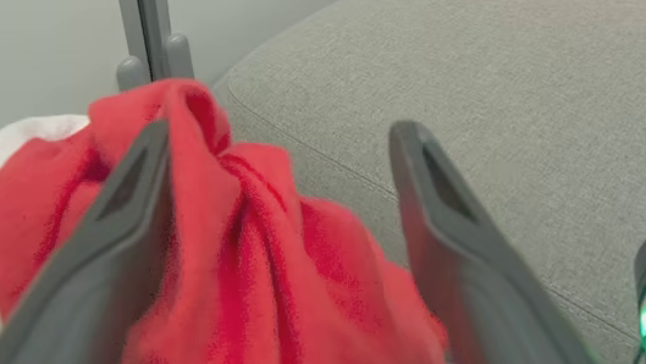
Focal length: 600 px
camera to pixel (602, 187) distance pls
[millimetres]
Looks like 416mm.
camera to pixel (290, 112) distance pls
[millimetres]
Looks like 513mm.
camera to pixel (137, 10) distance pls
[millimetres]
Looks like 742mm.
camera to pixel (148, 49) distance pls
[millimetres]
Looks like 796mm.
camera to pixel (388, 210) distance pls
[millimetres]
Looks like 440mm.
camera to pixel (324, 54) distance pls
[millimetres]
Looks like 556mm.
